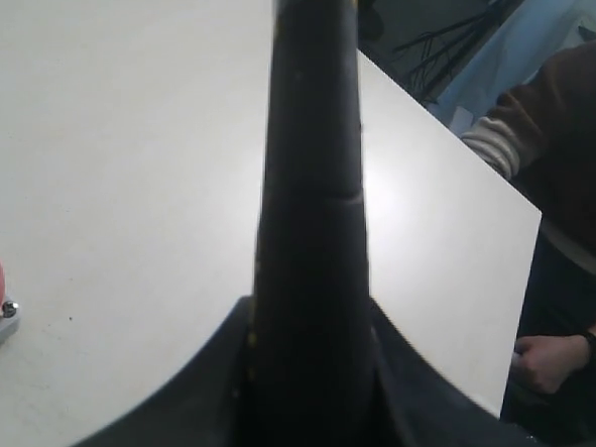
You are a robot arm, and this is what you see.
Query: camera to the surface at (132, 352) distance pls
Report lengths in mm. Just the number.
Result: 351
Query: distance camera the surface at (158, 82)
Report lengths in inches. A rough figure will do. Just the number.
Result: 20
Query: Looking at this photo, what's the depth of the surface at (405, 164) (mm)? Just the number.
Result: 641
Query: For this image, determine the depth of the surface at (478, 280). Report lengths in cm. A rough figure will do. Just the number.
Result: 58
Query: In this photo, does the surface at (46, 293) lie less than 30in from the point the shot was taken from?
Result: Yes
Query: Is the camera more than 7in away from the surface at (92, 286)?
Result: Yes
